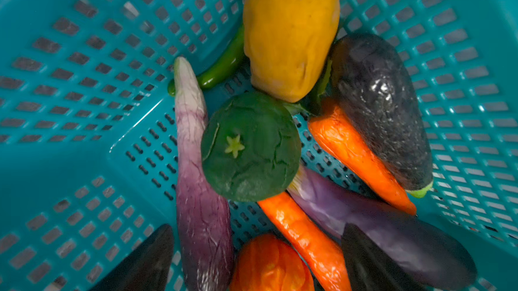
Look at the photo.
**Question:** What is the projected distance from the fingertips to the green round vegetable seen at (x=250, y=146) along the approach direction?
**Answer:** 3.0 cm

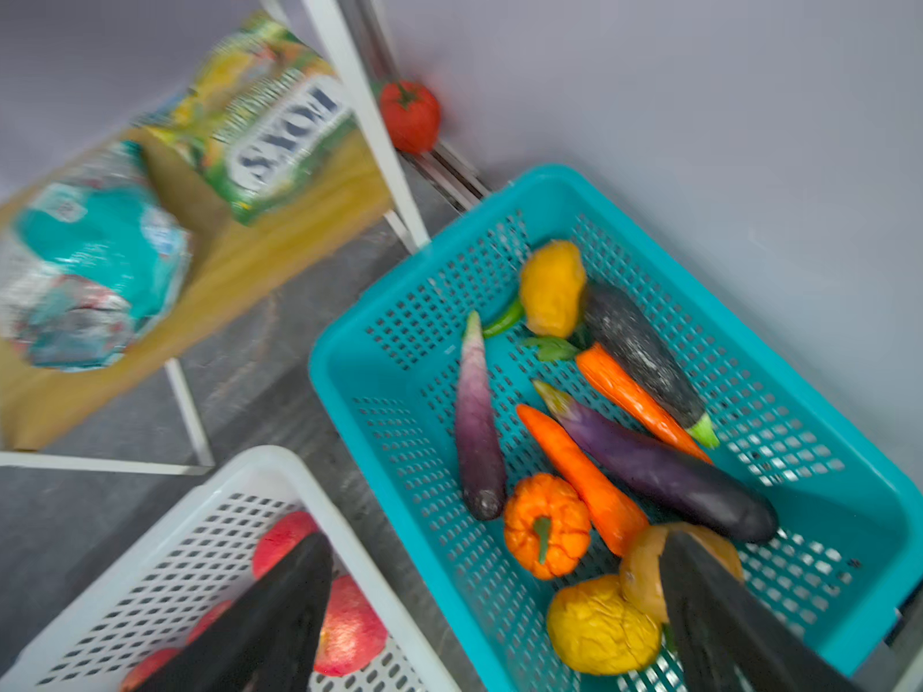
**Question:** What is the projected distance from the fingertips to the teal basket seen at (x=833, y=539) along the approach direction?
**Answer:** 10.7 cm

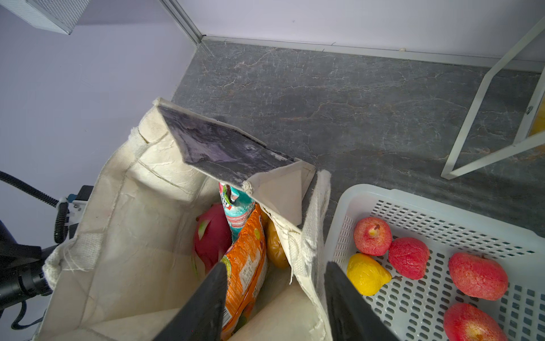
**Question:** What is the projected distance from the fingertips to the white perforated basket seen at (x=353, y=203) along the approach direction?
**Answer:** 17.1 cm

